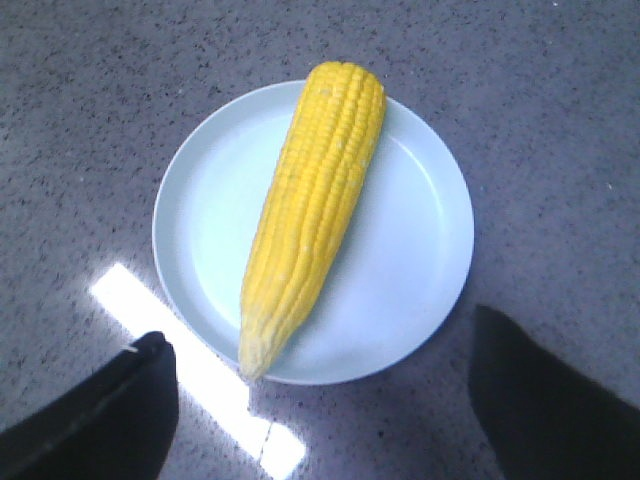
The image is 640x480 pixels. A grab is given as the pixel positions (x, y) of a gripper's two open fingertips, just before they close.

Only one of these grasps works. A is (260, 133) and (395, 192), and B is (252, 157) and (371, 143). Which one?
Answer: A

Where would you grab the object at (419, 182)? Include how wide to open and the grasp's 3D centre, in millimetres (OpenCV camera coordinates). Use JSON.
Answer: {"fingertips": [[240, 238], [363, 239]], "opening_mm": 71, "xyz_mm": [-9, 6, 283]}

